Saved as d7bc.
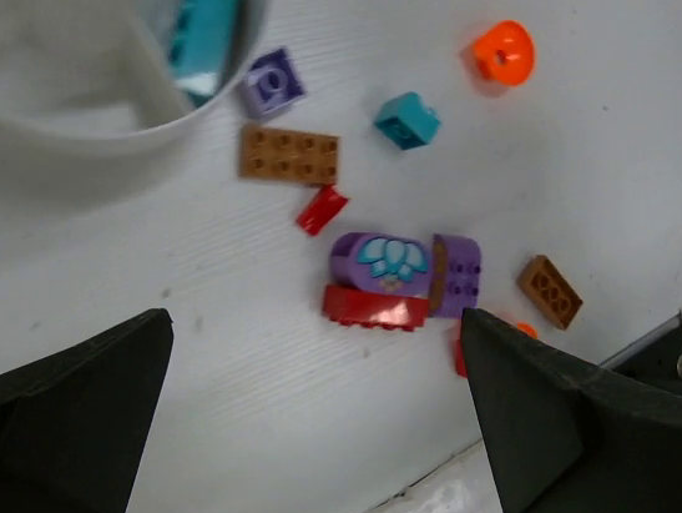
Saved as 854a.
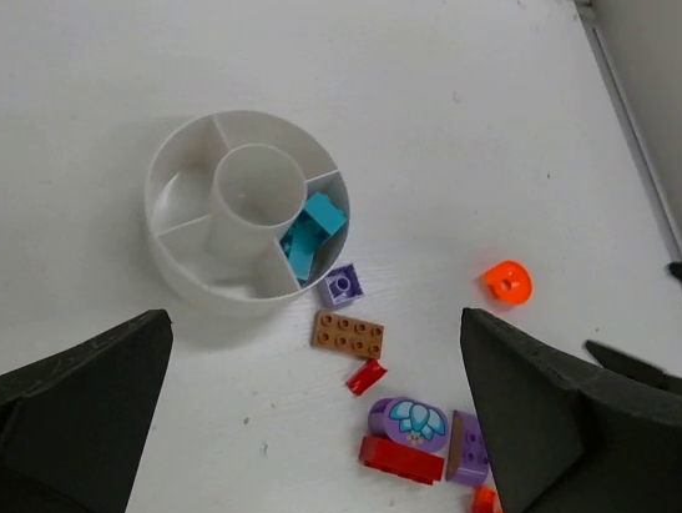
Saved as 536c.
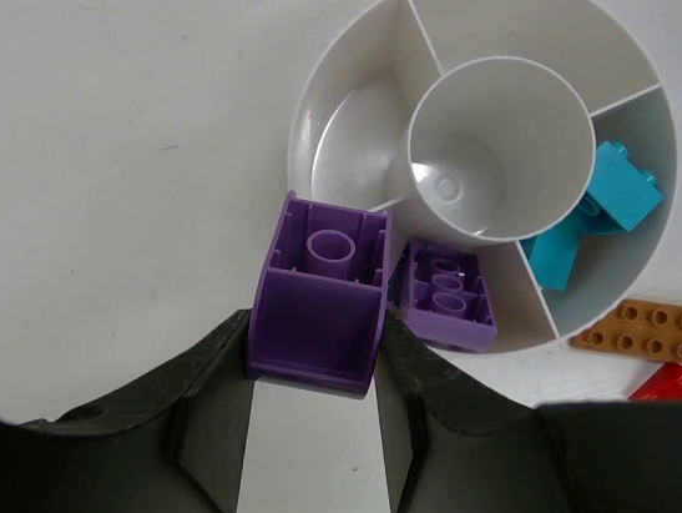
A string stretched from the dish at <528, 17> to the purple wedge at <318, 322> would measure 6 inches.
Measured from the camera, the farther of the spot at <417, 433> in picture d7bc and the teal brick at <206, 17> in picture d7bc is the spot at <417, 433> in picture d7bc.
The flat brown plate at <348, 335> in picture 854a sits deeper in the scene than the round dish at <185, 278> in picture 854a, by 4 inches.
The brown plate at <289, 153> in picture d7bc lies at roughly 12 inches from the camera.
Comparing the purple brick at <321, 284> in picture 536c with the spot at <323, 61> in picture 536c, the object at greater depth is the spot at <323, 61> in picture 536c.
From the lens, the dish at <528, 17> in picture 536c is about 8 inches away.
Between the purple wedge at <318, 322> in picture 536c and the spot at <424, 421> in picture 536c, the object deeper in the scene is the purple wedge at <318, 322> in picture 536c.
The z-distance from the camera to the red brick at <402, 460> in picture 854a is 15 inches.
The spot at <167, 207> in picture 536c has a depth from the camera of 11 inches.
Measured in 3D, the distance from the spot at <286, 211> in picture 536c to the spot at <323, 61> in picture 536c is 3 inches.
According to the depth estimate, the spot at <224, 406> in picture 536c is 4 inches from the camera.
